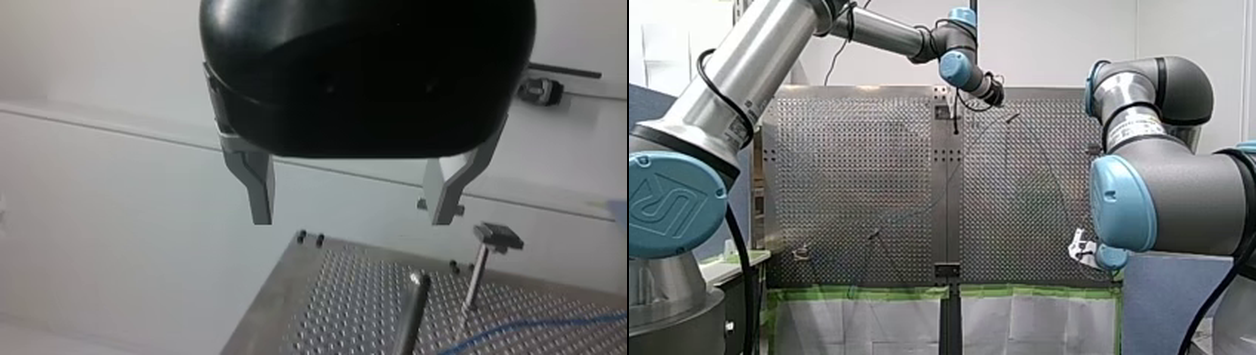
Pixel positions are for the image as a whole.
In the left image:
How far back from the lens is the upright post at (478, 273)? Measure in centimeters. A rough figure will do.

Around 55 cm.

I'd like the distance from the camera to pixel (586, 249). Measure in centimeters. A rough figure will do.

It's about 112 cm away.

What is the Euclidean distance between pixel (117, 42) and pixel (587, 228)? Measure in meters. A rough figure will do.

Best guess: 1.43 m.

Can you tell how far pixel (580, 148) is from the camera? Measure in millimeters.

Maybe 1273 mm.

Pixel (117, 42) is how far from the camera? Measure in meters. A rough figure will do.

Roughly 1.40 m from the viewpoint.

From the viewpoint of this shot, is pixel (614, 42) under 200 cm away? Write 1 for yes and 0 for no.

1

